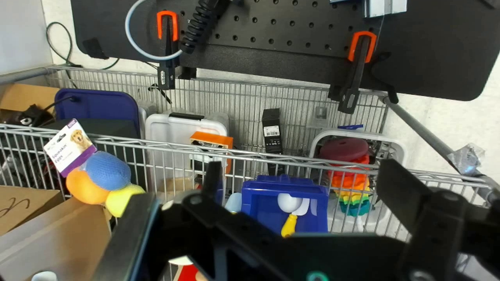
To place a cup beside the orange toy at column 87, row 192 on the side away from the yellow handle, should it go right or left of the orange toy in the image?
Answer: Left.
If the robot finishes with the yellow handle and moves on to the orange toy, is its sideways motion in the image to the right or left?
Answer: Left.
